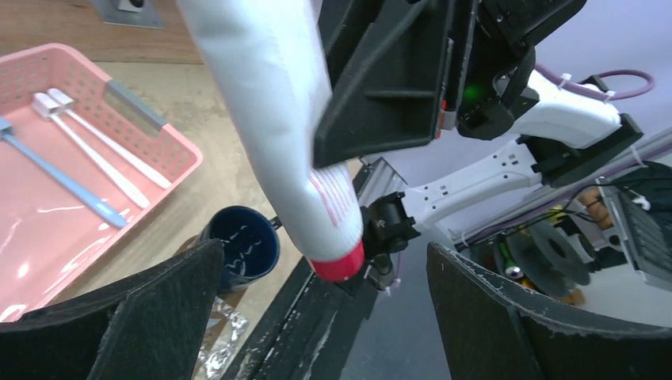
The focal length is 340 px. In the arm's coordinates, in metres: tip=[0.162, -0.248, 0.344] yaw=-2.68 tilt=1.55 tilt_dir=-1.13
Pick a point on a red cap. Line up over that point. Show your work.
Red cap: pixel (337, 271)
Where the gripper would land: (323, 248)
Error right in the picture ~ 0.008 m
Error up in the picture ~ -0.009 m
Picture right, in the arm's axes = (cos(yaw), sin(yaw)) = (cos(-2.68), sin(-2.68)) = (-0.895, -0.445)
Picture up, in the arm's axes = (-sin(yaw), cos(yaw)) = (0.445, -0.895)
Move = error right * picture right + error up * picture up = 0.008 * (-0.895, -0.445) + (-0.009) * (0.445, -0.895) = (-0.011, 0.004) m
Target = tip + move = (0.162, -0.248) + (-0.011, 0.004) = (0.151, -0.244) m
Distance to move = sqrt((-0.011)**2 + 0.004**2) = 0.012 m
Lined up already (within 0.02 m)? 0.012 < 0.02, so yes
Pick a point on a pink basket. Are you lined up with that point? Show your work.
Pink basket: pixel (57, 237)
Where the gripper would land: (323, 248)
Error right in the picture ~ -0.130 m
Error up in the picture ~ 0.123 m
Picture right, in the arm's axes = (cos(yaw), sin(yaw)) = (cos(-2.68), sin(-2.68)) = (-0.895, -0.445)
Picture up, in the arm's axes = (-sin(yaw), cos(yaw)) = (0.445, -0.895)
Move = error right * picture right + error up * picture up = -0.130 * (-0.895, -0.445) + 0.123 * (0.445, -0.895) = (0.171, -0.052) m
Target = tip + move = (0.162, -0.248) + (0.171, -0.052) = (0.333, -0.300) m
Distance to move = sqrt(0.171**2 + (-0.052)**2) = 0.179 m
Lined up (within 0.02 m)? 0.179 >= 0.02, so no
